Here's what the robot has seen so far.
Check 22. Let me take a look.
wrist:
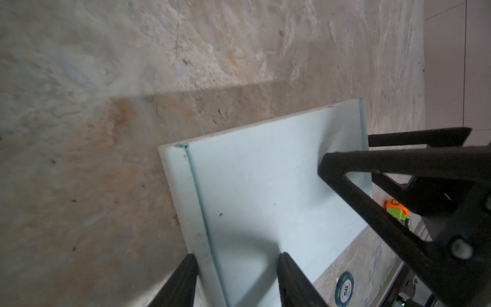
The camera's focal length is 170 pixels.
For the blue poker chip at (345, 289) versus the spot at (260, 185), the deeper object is the blue poker chip at (345, 289).
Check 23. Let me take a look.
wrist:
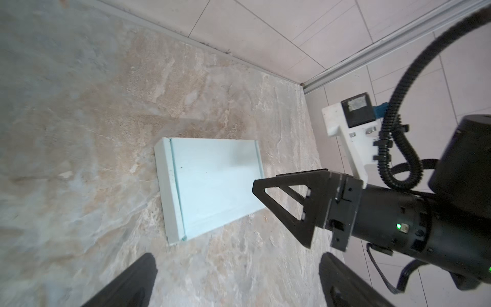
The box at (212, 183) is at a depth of 22 cm.
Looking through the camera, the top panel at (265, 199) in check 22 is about 9 cm away.
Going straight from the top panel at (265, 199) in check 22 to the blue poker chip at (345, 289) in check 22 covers 22 cm.
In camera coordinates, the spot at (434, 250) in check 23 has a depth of 14 cm.
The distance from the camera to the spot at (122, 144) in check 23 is 19 cm.
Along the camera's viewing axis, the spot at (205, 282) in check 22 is 7 cm out.
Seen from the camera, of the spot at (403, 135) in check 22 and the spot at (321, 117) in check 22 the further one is the spot at (403, 135) in check 22.
